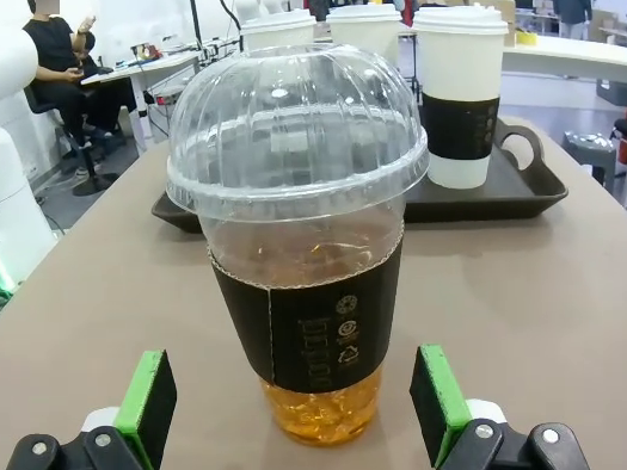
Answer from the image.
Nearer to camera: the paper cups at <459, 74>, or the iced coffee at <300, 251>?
the iced coffee
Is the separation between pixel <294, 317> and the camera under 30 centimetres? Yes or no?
yes
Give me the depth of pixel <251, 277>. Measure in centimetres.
~13.6 centimetres
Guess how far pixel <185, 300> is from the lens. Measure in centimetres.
~31.2 centimetres
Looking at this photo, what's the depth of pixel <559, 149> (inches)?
~19.5 inches
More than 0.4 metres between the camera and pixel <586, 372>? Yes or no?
no
